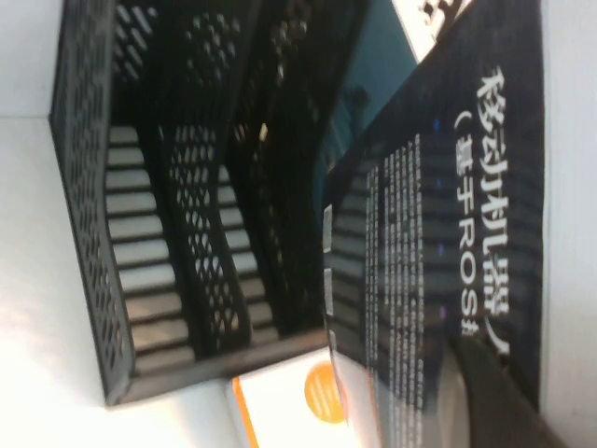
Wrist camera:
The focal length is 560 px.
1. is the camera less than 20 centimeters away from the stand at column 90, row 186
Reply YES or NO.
NO
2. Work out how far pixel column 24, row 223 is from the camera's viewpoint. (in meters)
Maybe 0.497 meters.
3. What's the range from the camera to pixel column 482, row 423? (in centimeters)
I'd estimate 7.8 centimeters.
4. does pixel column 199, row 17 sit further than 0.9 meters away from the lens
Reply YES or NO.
NO
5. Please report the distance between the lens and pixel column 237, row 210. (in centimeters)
51.9 centimeters or so.
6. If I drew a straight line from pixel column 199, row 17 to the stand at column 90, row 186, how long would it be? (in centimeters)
Best guess: 13.9 centimeters.
